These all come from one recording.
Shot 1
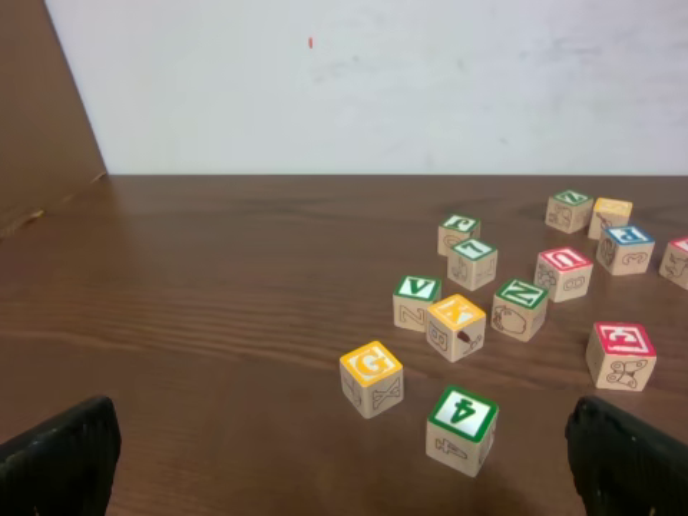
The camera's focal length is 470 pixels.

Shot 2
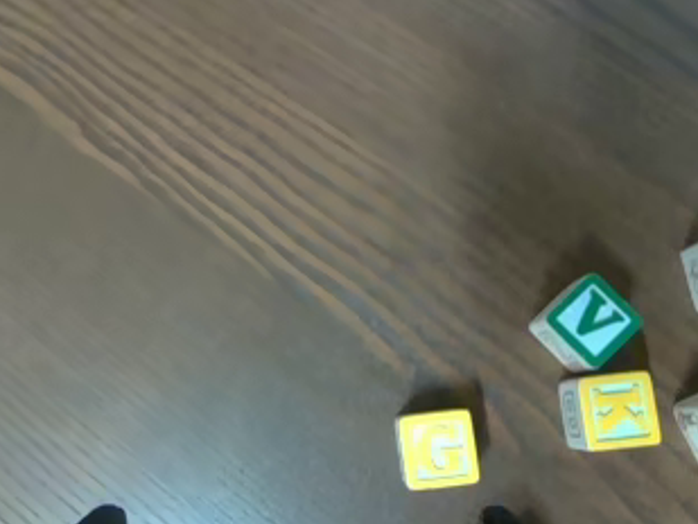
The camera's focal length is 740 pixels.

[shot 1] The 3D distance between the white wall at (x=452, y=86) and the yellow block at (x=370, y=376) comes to 16 inches.
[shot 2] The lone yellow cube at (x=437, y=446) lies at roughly 12 inches from the camera.
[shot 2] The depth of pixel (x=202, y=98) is 14 inches.
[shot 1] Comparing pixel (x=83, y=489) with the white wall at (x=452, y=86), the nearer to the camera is pixel (x=83, y=489).
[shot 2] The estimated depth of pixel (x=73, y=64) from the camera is 15 inches.
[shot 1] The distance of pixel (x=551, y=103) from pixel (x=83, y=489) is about 23 inches.
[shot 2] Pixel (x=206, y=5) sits 15 inches from the camera.
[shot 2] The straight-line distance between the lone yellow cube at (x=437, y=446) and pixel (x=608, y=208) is 6 inches.
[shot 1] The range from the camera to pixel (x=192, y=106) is 25 inches.
